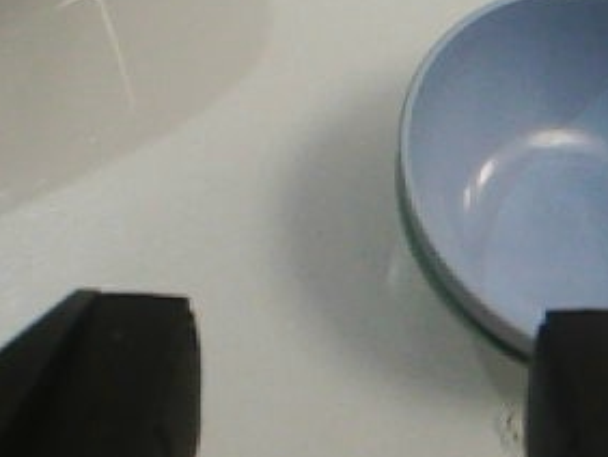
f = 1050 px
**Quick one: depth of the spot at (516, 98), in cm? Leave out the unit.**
35.8

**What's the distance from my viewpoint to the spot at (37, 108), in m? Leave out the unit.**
0.408

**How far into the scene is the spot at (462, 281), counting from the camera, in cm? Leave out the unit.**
28.7

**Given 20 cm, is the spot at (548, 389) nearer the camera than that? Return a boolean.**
true

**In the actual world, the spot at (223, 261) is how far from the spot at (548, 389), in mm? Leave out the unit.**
282

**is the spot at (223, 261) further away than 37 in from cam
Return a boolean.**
false

